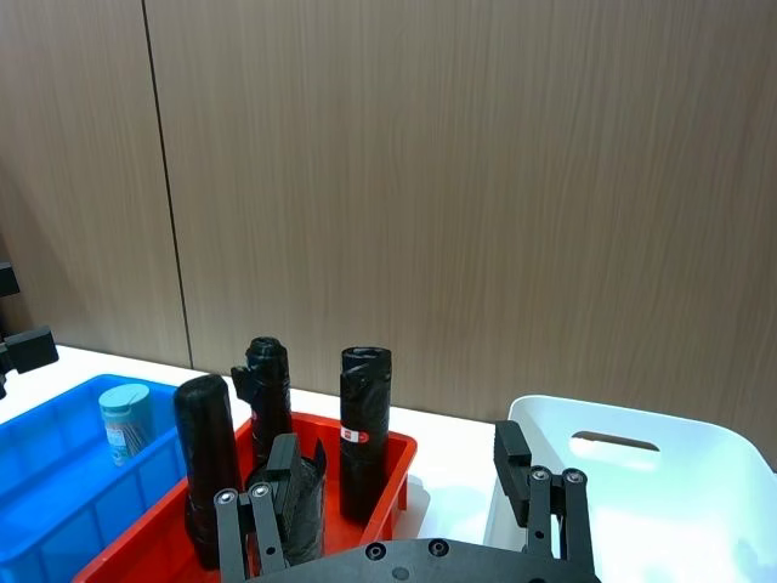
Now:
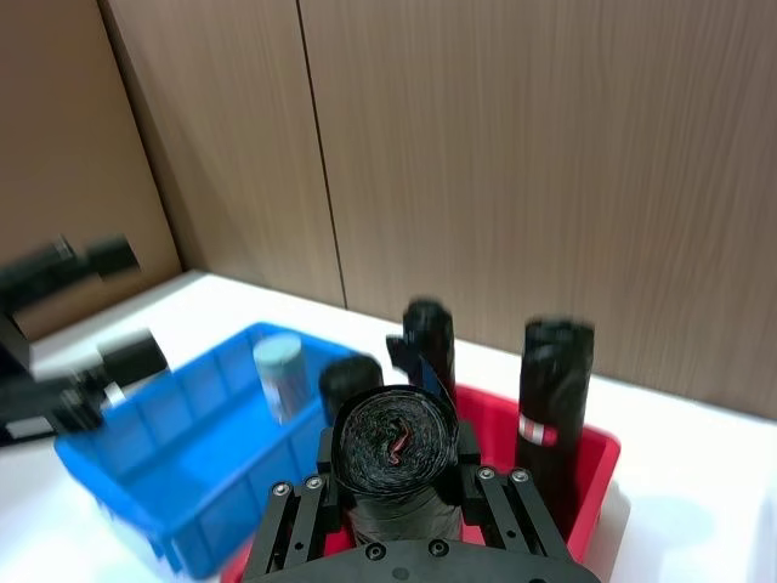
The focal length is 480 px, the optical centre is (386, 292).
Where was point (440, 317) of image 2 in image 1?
[276, 348]
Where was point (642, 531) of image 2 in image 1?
[438, 514]
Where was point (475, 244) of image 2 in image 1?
[310, 302]
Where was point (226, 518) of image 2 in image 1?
[68, 546]
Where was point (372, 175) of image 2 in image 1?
[220, 243]
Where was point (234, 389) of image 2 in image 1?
[73, 442]
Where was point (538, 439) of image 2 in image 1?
[354, 443]
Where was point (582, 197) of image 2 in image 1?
[389, 263]
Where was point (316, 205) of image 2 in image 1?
[165, 269]
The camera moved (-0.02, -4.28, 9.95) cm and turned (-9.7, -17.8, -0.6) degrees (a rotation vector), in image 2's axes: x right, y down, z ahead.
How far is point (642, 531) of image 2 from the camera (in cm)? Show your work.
Match in image 1: (438, 514)
Lens distortion: small
Without the rotation = (438, 514) rotated by (9.7, 17.8, 0.6) degrees = (589, 436)
Shift in y = 436 - 531 = -95 px
Pixels from centre = 436 - 292 = 144 px
Depth = (focal length * move down - pixels from centre * move ahead) / shift = (480 * (-4.28) - 144 * 9.95) / (-95) = (-2054.4 - 1432.8) / (-95) = -3487.2 / (-95) = 36.7 cm
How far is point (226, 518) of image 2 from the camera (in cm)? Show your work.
Match in image 1: (68, 546)
Lens distortion: small
Without the rotation = (68, 546) rotated by (9.7, 17.8, 0.6) degrees = (262, 422)
Shift in y = 422 - 518 = -96 px
Pixels from centre = 422 - 292 = 130 px
Depth = (focal length * move down - pixels from centre * move ahead) / shift = (480 * (-4.28) - 130 * 9.95) / (-96) = (-2054.4 - 1293.5) / (-96) = -3347.9 / (-96) = 34.9 cm
